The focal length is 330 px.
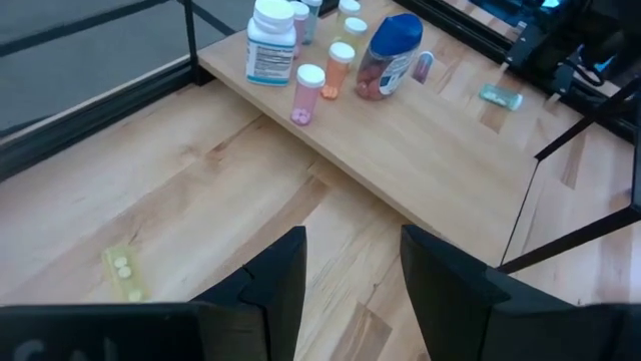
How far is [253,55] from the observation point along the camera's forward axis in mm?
339

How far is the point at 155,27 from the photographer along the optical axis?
170.9cm

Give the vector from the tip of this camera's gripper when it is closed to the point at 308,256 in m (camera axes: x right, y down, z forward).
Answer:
(-0.025, 0.052, 0.209)

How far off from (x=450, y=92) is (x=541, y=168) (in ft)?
0.593

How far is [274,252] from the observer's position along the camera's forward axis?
0.274 ft

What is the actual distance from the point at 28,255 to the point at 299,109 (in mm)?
266

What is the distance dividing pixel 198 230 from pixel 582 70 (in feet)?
2.399

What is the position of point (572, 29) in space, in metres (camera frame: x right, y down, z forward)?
(0.415, -0.256, 0.535)

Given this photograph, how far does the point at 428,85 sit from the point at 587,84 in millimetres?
356

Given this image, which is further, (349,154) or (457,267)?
(349,154)

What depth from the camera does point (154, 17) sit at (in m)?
1.748

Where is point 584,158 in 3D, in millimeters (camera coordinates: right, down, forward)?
(424, -40, 522)

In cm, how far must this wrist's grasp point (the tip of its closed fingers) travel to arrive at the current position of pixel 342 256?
22.4

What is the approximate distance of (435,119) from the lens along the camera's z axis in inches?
16.16

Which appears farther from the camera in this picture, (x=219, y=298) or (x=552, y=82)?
(x=552, y=82)

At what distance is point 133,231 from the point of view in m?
0.292

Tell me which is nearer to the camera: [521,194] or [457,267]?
[457,267]

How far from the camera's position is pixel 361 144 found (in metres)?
0.356

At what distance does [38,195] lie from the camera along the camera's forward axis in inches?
11.41

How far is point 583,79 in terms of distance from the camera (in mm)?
624

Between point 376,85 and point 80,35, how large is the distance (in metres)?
1.805

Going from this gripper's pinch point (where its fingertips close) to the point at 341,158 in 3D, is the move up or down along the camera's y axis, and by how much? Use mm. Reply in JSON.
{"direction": "up", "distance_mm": 45}

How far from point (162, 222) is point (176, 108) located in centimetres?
14.7

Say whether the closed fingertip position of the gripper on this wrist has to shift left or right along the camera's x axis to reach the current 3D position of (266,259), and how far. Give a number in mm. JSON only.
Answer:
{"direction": "left", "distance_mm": 24}

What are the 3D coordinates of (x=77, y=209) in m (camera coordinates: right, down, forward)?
(-0.223, 0.023, 0.291)

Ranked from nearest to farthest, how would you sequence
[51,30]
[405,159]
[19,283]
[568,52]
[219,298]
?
[219,298] → [19,283] → [405,159] → [568,52] → [51,30]

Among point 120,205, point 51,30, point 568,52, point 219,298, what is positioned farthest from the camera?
point 51,30
